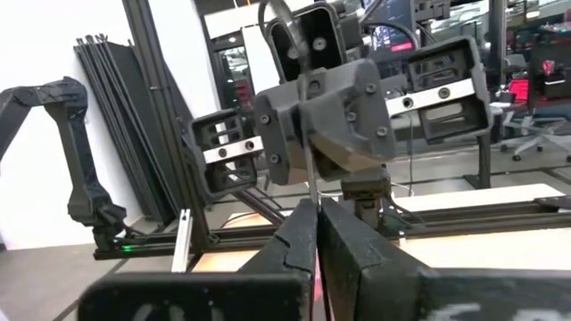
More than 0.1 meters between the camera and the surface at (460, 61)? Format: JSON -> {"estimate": true}
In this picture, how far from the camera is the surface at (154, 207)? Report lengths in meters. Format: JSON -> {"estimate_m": 2.82}
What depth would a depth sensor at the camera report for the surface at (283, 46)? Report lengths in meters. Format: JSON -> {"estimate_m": 0.20}
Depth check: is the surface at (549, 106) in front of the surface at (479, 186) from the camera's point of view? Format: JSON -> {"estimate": true}
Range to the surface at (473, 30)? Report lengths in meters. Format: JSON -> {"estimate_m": 3.02}
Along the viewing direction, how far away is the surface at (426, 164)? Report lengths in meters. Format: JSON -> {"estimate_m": 3.19}
